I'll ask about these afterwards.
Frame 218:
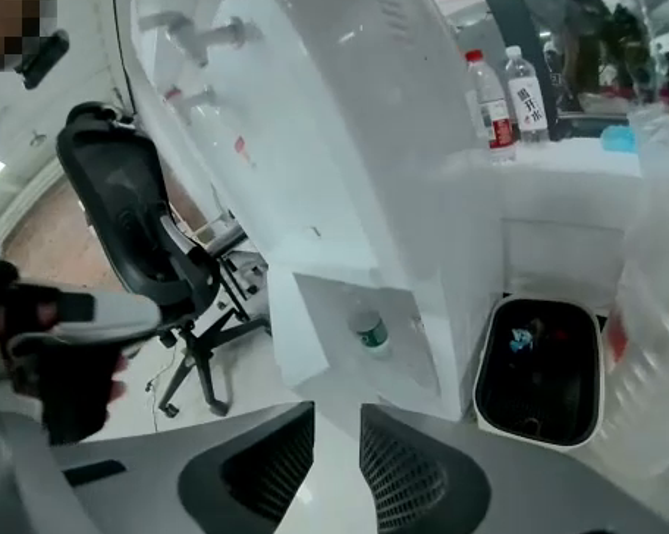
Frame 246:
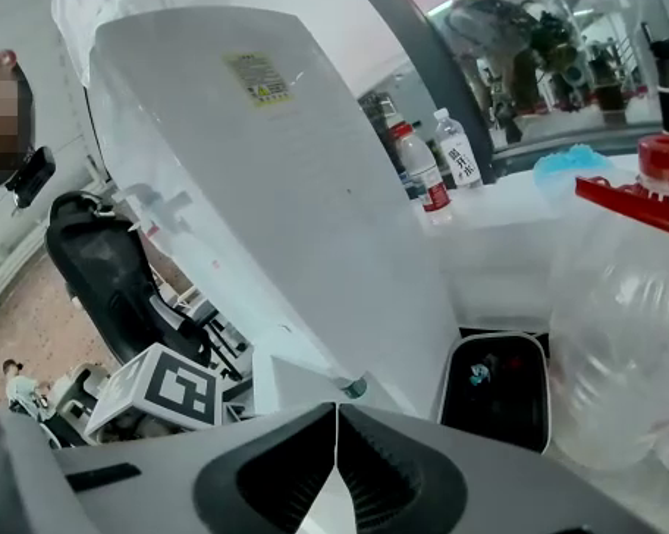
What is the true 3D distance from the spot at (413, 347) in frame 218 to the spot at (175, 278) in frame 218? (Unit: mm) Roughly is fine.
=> Looks like 745 millimetres.
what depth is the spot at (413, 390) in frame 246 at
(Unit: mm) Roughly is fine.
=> Close to 294 millimetres.
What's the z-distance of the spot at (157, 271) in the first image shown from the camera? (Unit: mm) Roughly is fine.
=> The camera is 602 millimetres from the spot at (157, 271) in the first image shown.
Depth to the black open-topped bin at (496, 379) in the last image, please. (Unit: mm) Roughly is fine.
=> About 337 millimetres from the camera.
